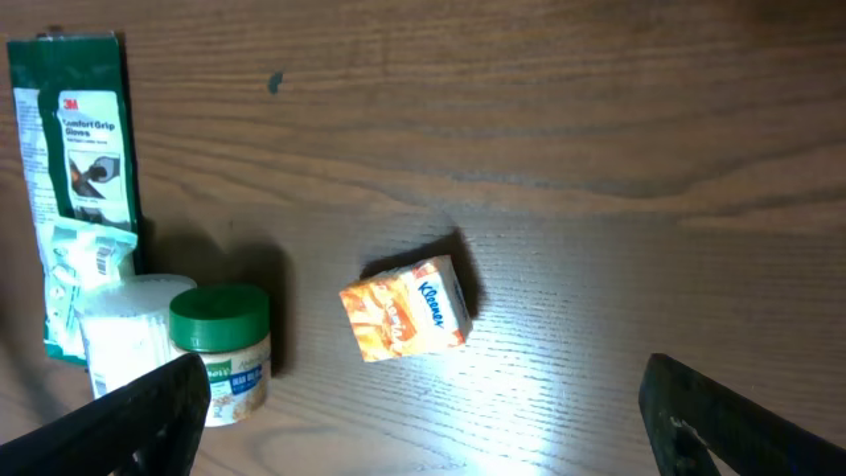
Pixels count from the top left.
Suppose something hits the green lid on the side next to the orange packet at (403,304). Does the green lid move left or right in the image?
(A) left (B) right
A
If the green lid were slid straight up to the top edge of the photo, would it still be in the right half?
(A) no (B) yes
A
